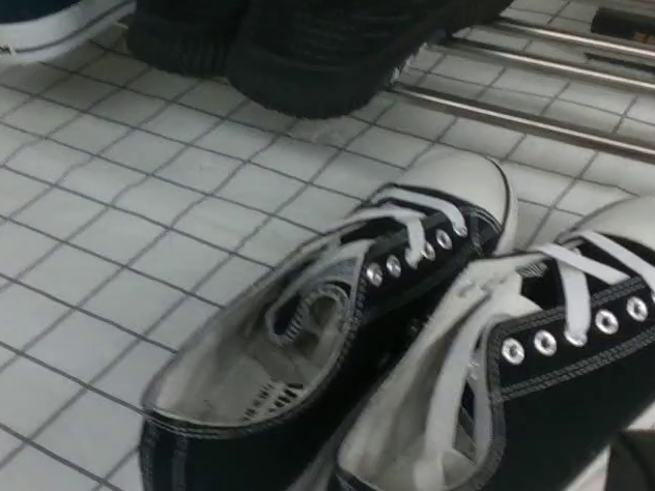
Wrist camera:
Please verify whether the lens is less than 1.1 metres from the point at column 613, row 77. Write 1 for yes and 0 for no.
1

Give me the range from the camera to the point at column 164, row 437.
Relative to the camera, the point at column 164, row 437 sits at a depth of 344 millimetres.

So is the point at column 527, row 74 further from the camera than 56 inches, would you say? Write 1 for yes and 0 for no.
0

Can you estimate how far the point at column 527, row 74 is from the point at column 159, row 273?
Measured point to point, the point at column 159, row 273 and the point at column 527, row 74 are 302 millimetres apart.

